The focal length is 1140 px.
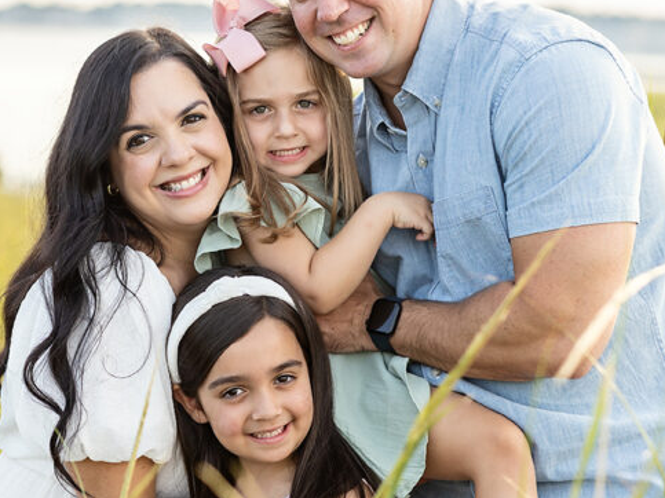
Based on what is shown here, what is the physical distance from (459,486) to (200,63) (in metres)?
1.20

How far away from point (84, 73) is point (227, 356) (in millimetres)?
800

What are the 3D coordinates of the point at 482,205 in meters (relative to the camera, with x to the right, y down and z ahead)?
(0.33, -0.10, 2.62)

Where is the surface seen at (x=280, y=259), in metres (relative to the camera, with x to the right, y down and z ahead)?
(-0.12, 0.02, 2.69)

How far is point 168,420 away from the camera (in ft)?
7.61

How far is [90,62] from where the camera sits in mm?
2655

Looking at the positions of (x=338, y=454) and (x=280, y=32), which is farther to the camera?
(x=280, y=32)

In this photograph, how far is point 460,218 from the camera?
8.67ft

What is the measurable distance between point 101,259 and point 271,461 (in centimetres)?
58

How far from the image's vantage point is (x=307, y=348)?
2522mm

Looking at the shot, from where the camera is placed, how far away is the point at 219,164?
265 cm

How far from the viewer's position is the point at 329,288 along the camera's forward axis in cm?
264

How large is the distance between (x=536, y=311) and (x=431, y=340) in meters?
0.24

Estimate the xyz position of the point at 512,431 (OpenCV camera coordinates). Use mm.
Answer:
(390, 398, 2541)

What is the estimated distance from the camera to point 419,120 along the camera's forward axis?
9.20ft

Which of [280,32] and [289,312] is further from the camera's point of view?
[280,32]

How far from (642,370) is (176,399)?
1.05 m

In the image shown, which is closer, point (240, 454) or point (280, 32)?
point (240, 454)

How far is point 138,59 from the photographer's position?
2.63 metres

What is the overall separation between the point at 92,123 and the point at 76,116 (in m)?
0.07

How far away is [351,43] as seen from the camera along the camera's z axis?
2.80 m
